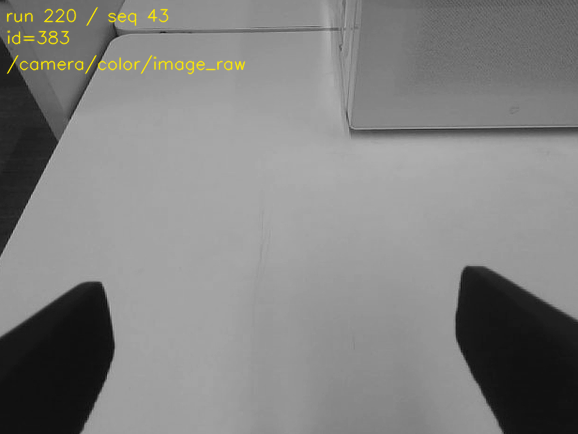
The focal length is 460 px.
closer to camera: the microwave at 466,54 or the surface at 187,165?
microwave at 466,54
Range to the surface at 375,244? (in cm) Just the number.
44.6
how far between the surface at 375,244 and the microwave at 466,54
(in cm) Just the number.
20.9
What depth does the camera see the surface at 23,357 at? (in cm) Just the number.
8.5
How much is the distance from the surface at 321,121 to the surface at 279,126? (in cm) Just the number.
5.2
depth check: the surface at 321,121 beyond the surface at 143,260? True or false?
True.
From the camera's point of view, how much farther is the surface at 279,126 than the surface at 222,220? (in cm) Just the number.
9.1
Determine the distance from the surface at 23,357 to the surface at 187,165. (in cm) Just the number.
45.4
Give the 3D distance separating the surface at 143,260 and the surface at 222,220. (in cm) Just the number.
8.6
